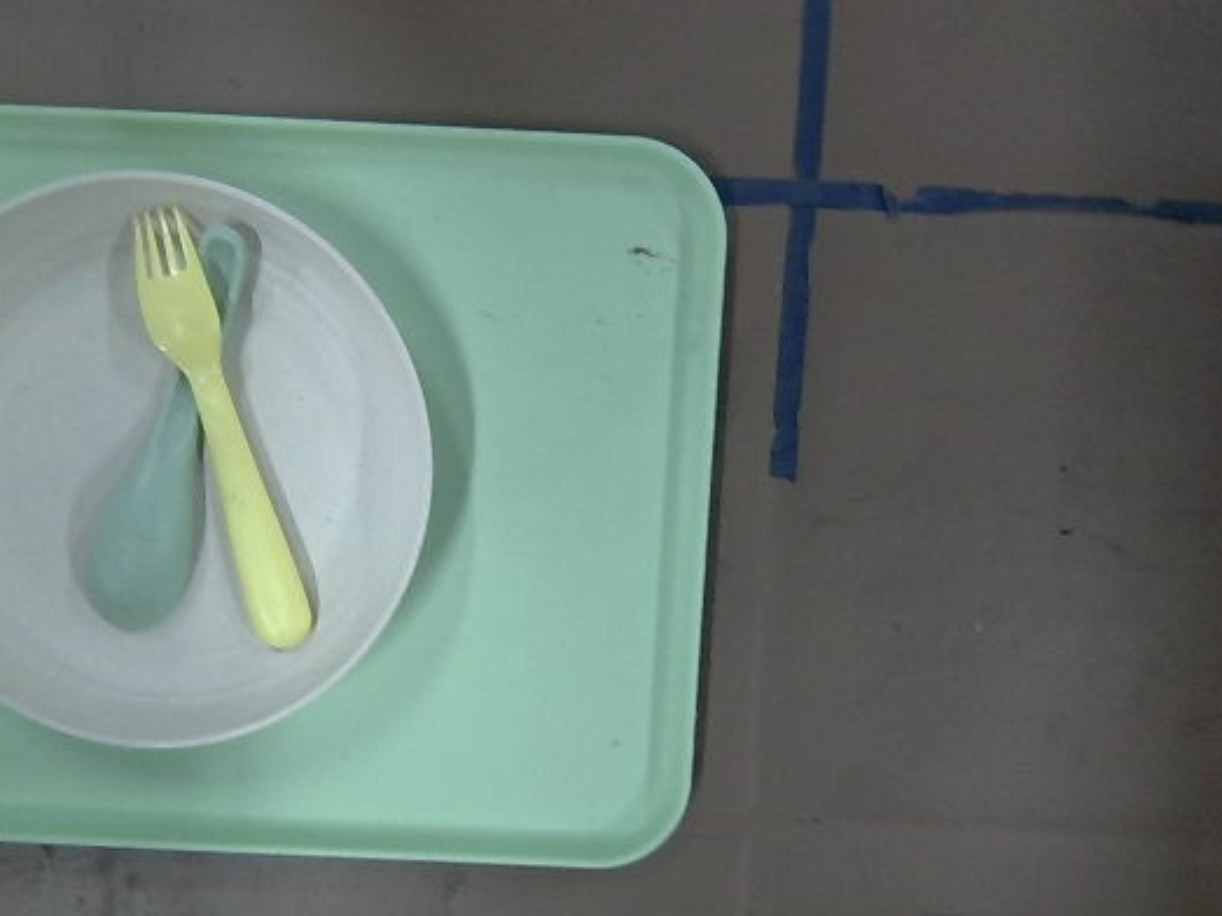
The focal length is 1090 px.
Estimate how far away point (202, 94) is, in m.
0.395
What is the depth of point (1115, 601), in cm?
41.6
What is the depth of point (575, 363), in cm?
40.4
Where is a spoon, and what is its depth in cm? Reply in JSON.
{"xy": [150, 519], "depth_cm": 40.4}
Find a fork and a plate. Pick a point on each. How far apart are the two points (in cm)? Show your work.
Fork: at (181, 321), depth ~ 37.9 cm
Plate: at (19, 379), depth ~ 39.9 cm
Difference in the image plane ~ 6.7 cm
Depth difference = 39.9 - 37.9 = 2.0 cm
Distance = sqrt(difference in the image plane**2 + depth difference**2) = sqrt(6.7**2 + 2.0**2) = 7.0 cm
